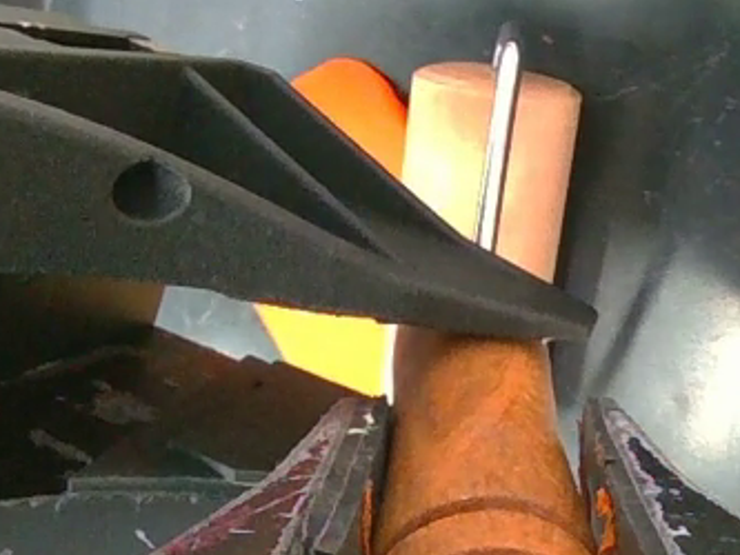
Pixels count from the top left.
<question>depth of the spot at pixel (681,29)</question>
<answer>216 millimeters</answer>
<question>The spot at pixel (243,367) is how far from the camera?</question>
<answer>181 millimeters</answer>
<question>Please identify which of the spot at pixel (414,411) and the spot at pixel (687,67) is nearest the camera.</question>
<answer>the spot at pixel (414,411)</answer>
<question>Give me the range from the camera to the spot at pixel (663,203).</question>
<answer>227 millimeters</answer>
<question>How far apart are the spot at pixel (663,203) and the spot at pixel (681,29) in real space, point to point?</question>
<answer>41 millimeters</answer>
